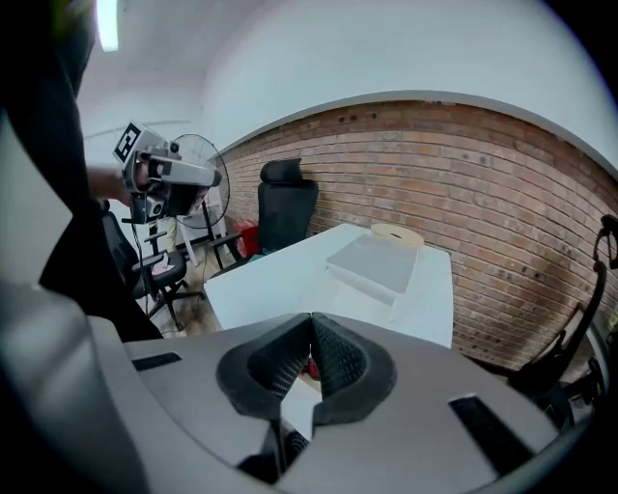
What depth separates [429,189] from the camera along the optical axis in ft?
1.84

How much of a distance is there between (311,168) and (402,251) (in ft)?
2.69

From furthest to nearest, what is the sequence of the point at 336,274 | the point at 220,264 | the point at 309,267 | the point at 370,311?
1. the point at 220,264
2. the point at 309,267
3. the point at 336,274
4. the point at 370,311

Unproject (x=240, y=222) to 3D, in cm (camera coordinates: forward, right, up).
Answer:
(166.4, -83.3, 24.6)

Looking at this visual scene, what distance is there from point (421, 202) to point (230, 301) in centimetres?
87.2

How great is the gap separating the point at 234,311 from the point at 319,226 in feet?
2.81

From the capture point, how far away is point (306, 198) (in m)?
0.90

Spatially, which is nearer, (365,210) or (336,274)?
(336,274)

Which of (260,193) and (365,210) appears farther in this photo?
(260,193)

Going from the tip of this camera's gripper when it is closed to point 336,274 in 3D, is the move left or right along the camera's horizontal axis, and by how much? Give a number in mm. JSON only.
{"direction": "right", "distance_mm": 74}

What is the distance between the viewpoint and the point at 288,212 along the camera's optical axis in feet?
3.23

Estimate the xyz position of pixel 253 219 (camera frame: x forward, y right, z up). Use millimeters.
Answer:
(1691, -681, 281)

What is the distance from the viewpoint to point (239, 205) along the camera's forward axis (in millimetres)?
1830

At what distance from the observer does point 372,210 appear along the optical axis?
78.7 centimetres

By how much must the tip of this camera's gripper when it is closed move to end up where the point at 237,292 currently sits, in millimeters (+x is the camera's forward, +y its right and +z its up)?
(266, -196, -87)

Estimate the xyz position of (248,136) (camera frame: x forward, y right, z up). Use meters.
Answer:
(1.142, -0.576, 1.000)

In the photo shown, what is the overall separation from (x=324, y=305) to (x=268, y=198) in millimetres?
922

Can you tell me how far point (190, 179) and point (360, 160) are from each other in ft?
2.68

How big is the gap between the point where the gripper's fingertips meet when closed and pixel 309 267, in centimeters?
38.5

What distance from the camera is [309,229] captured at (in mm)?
1148

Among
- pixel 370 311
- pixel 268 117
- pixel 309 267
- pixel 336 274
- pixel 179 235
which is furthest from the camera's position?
pixel 179 235

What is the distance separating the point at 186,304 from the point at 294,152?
1703 mm

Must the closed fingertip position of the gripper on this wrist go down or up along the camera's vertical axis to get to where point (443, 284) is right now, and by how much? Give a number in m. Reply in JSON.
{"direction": "down", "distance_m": 0.085}

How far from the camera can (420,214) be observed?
0.62 m

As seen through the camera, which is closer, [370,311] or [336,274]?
[370,311]

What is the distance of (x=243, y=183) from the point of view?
1.61 m

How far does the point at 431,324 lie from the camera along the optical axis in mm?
265
